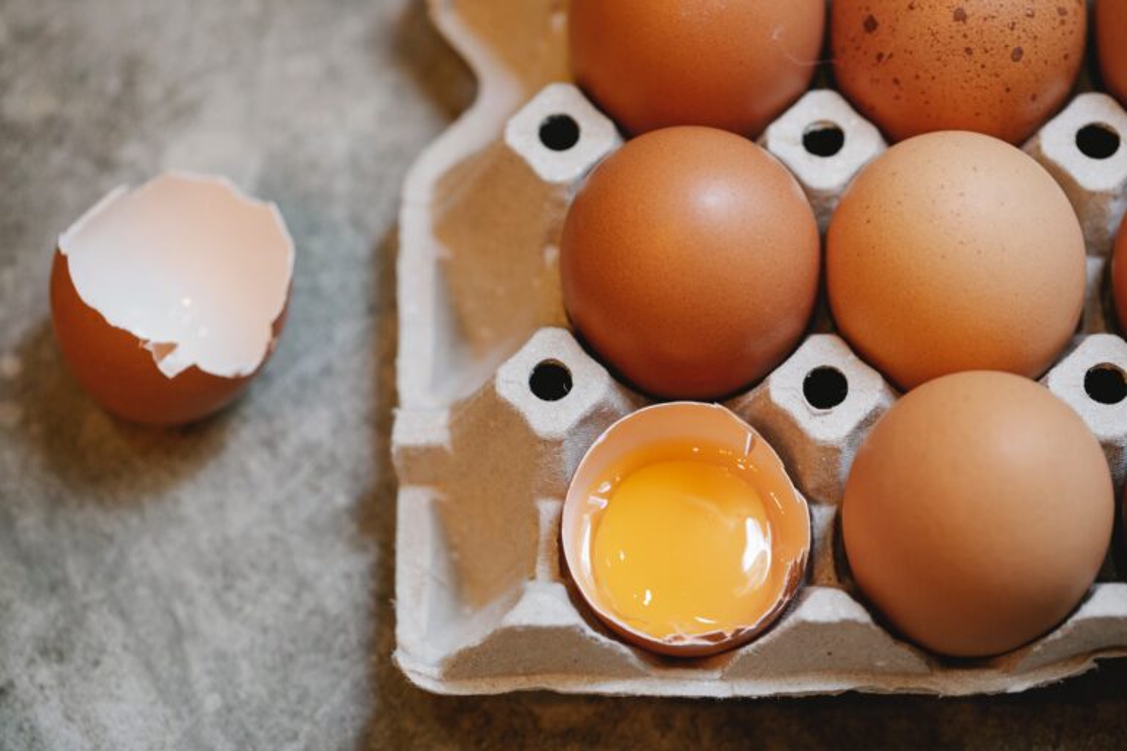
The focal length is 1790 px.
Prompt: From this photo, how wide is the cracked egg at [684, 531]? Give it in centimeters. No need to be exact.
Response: 4 centimetres

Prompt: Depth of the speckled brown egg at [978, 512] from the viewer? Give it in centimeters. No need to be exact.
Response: 26 centimetres

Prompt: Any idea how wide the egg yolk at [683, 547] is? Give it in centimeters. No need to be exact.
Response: 3 centimetres

